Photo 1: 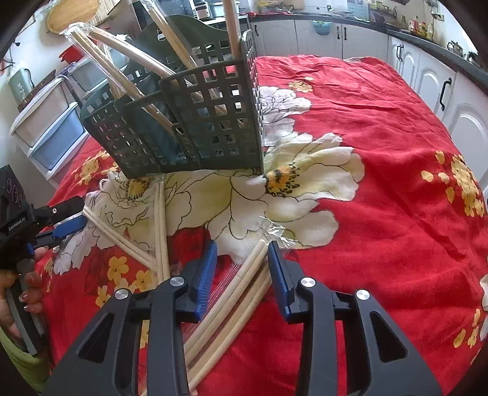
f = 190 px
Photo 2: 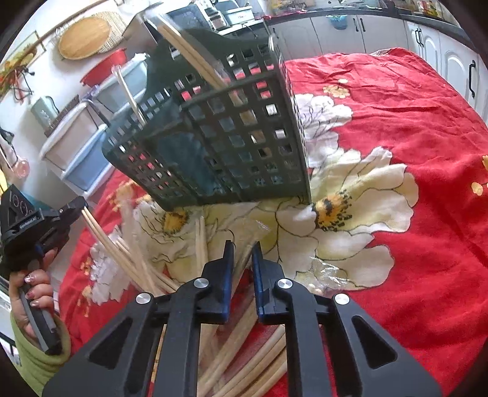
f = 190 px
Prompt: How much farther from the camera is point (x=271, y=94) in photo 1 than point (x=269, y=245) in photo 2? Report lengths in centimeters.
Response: 12

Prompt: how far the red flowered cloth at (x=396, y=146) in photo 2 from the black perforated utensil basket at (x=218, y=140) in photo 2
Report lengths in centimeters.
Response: 16

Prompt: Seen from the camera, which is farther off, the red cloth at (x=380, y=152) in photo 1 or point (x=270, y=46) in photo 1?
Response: point (x=270, y=46) in photo 1

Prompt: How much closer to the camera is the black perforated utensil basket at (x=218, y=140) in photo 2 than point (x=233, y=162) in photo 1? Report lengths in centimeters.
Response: 5

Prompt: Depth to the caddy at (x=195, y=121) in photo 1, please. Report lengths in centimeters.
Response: 14

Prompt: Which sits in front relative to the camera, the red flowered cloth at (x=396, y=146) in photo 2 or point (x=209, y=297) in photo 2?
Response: point (x=209, y=297) in photo 2

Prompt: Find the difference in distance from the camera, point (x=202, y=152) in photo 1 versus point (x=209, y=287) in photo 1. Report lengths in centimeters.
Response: 8

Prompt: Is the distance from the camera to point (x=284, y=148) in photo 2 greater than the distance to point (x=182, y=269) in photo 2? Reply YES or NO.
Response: NO

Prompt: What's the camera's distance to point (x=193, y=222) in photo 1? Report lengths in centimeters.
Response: 15

